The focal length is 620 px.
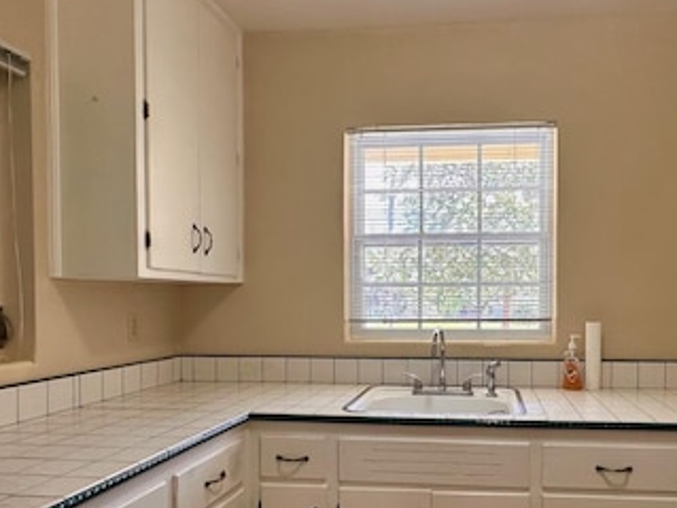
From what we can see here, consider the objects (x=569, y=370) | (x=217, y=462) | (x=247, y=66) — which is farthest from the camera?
(x=247, y=66)

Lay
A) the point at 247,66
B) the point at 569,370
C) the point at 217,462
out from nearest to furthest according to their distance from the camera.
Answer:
the point at 217,462 < the point at 569,370 < the point at 247,66

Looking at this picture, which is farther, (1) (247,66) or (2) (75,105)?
(1) (247,66)

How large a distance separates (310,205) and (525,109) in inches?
39.0

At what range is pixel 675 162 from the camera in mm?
2350

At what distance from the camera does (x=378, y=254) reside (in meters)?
2.69

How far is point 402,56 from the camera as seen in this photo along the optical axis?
8.76 feet

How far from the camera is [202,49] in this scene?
8.14ft

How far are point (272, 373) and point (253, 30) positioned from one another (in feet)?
4.81

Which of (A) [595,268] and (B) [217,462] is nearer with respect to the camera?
(B) [217,462]

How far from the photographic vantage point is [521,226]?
2533 millimetres

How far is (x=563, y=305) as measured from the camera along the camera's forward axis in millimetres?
2425

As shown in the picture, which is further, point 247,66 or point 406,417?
point 247,66

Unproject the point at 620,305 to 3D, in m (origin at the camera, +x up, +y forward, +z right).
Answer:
(-0.21, 2.36, 1.16)

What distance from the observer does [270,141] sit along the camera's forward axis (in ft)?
9.21

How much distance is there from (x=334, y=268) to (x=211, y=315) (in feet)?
1.95

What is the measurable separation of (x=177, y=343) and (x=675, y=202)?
2214 millimetres

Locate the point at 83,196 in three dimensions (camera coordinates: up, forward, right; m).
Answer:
(0.16, 2.11, -0.77)

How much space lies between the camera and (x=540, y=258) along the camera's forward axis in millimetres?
2504

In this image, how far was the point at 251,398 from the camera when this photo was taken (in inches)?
91.8

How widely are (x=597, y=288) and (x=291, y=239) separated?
1319 millimetres

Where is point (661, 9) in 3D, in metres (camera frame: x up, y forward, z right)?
(0.96, 2.35, 1.27)

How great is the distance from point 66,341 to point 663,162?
2.29 m
